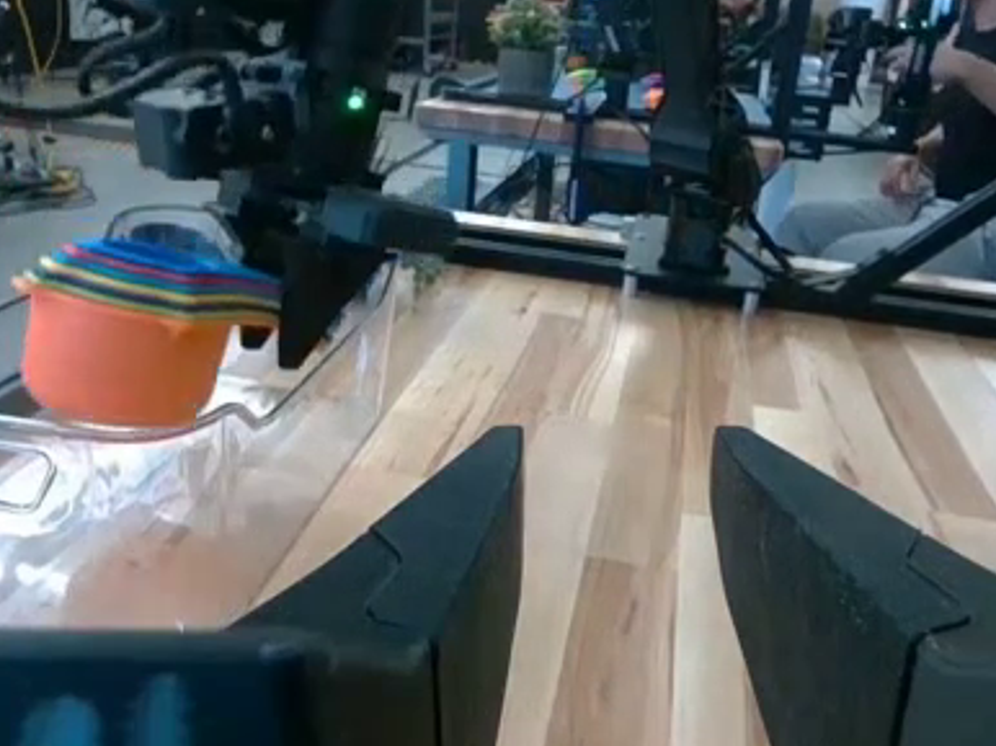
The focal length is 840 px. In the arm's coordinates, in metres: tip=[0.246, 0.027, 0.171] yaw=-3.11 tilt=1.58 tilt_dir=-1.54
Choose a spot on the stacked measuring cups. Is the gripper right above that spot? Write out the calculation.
Stacked measuring cups: pixel (135, 321)
Where the gripper would land: below the image
Error right in the image: about -0.177 m
Error up in the image: about 0.224 m
Image right, in the arm's axes = (cos(yaw), sin(yaw)) = (cos(-3.11), sin(-3.11)) = (-1.000, -0.032)
Image up, in the arm's axes = (-sin(yaw), cos(yaw)) = (0.032, -1.000)
Move = error right * image right + error up * image up = -0.177 * (-1.000, -0.032) + 0.224 * (0.032, -1.000) = (0.184, -0.218) m
New position = tip + move = (0.246, 0.027) + (0.184, -0.218) = (0.430, -0.191) m
Length of the move = sqrt(0.184^2 + (-0.218)^2) = 0.285 m
Lined up (within 0.02 m)? 0.285 >= 0.02, so no
